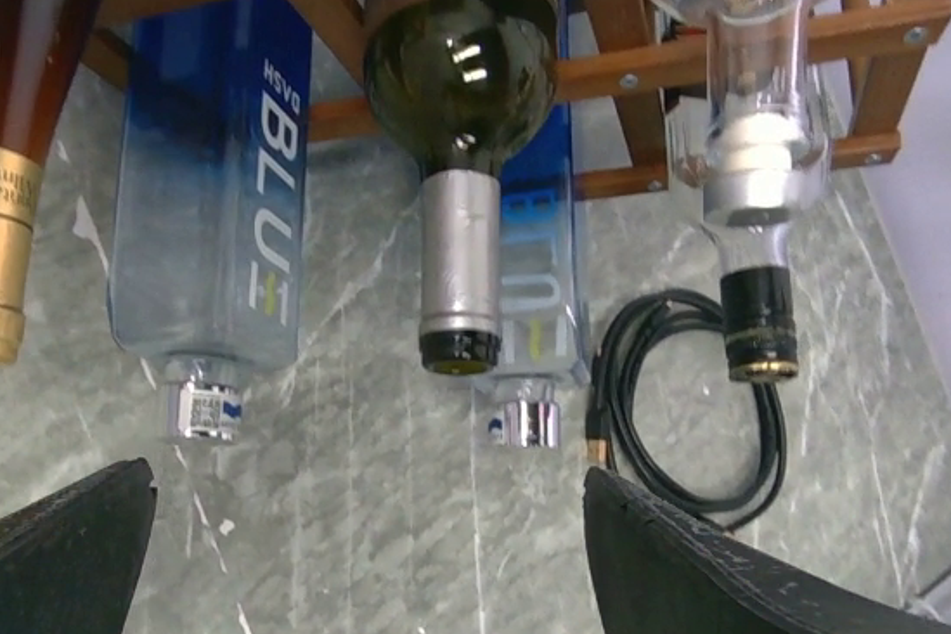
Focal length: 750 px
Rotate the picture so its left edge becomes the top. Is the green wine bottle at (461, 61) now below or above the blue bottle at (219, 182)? Below.
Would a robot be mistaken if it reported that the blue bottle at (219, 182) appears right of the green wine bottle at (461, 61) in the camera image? Yes.
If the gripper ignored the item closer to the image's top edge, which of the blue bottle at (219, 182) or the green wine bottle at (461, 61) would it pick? The blue bottle.
